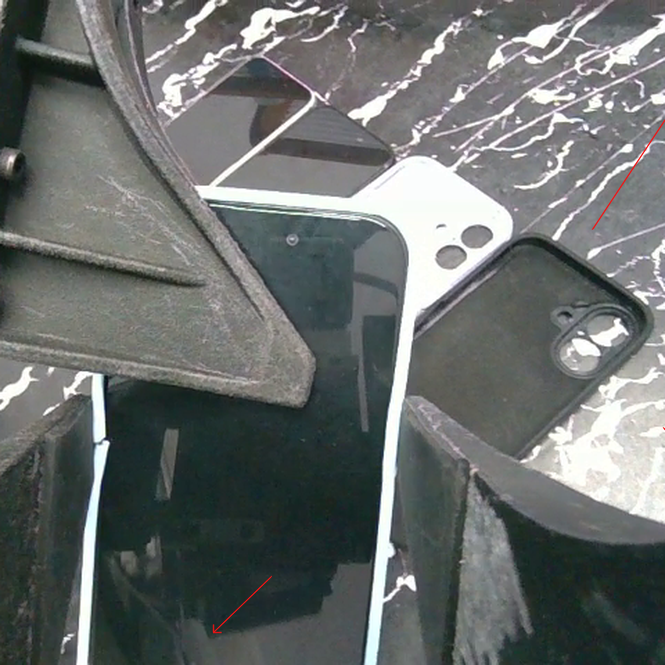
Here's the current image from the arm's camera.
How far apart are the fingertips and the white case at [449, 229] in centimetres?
~19.6 centimetres.

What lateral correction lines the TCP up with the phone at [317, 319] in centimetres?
Right by 1.6 centimetres.

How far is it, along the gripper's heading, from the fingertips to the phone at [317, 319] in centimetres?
~1.1 centimetres.

